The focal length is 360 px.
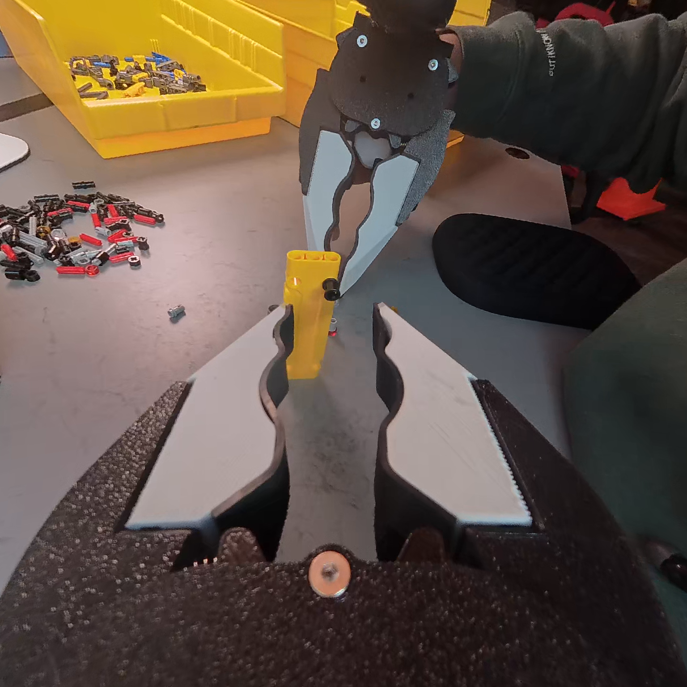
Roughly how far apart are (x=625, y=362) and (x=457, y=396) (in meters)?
0.183

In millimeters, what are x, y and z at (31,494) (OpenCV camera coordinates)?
(-138, 67, 158)

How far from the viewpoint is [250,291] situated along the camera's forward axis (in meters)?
0.262

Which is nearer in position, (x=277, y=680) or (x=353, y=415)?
(x=277, y=680)

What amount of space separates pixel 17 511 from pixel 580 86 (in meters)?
0.417

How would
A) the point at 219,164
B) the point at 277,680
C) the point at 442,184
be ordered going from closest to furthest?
the point at 277,680 → the point at 219,164 → the point at 442,184

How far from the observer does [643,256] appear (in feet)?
6.192

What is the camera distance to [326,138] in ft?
0.760

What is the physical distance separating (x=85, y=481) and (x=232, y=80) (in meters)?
0.523

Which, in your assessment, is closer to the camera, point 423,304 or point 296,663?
point 296,663

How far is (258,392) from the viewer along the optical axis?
0.091 metres

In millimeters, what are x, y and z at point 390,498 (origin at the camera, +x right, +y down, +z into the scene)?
(10, 32, 74)

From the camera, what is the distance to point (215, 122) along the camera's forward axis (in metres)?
0.367

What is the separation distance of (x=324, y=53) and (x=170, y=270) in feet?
0.959

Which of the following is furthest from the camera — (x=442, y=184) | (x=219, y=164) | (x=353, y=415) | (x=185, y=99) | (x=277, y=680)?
(x=442, y=184)

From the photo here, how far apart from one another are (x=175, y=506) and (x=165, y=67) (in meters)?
0.630

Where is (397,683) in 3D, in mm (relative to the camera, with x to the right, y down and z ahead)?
(6, 40, 42)

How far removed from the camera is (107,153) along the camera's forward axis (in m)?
0.336

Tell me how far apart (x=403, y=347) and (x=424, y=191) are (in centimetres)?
16.5

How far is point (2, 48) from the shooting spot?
44.6cm

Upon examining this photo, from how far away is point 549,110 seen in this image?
0.892 ft

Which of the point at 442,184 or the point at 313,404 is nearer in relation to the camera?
the point at 313,404

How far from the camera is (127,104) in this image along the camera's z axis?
12.08 inches
